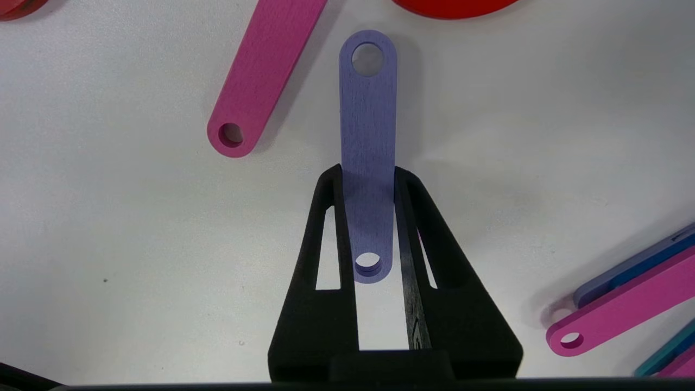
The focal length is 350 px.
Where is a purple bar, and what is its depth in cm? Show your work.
Position in the image: (367, 146)
Edges: (368, 30), (368, 283)
Size in pixels = 283 - 30 = 253 px
Physical size ~ 8.7 cm
Depth = focal length * physical size / size in pixels = 350 * 8.7 / 253 = 12.0 cm
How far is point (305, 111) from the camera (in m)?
0.127
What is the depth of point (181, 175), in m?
0.138
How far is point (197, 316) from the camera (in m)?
0.166
